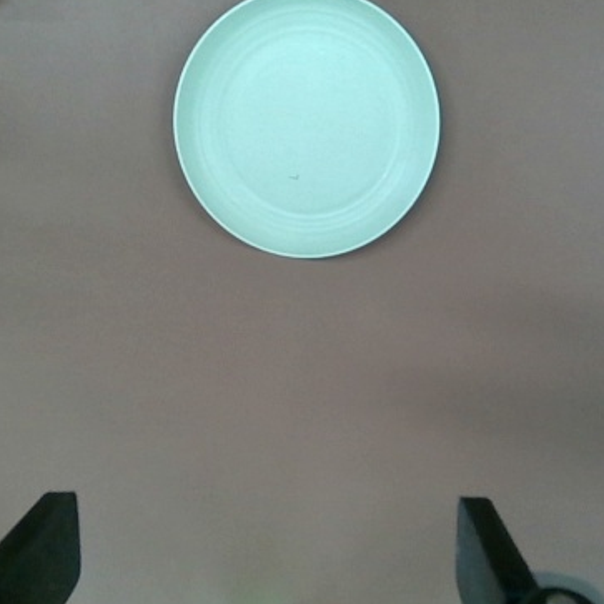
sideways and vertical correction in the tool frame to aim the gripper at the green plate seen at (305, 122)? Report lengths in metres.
Right: 0.004 m, then up: 0.146 m.

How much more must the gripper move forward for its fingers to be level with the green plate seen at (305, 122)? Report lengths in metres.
0.422 m.

